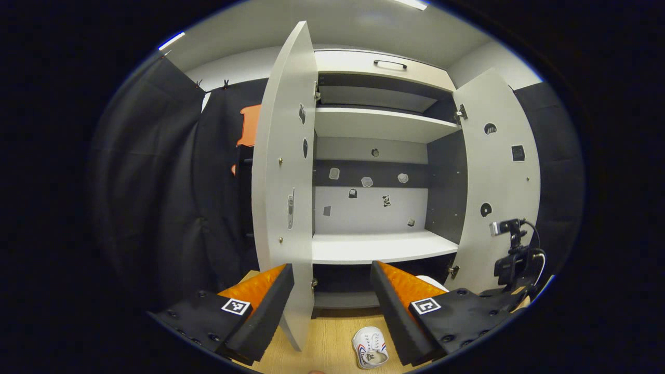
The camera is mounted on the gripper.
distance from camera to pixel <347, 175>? roughly 58.2 centimetres
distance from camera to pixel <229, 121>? roughly 71.6 centimetres
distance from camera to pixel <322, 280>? roughly 52.4 centimetres
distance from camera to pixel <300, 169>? roughly 24.2 centimetres
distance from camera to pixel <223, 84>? roughly 74.2 centimetres
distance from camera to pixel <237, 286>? roughly 8.7 centimetres
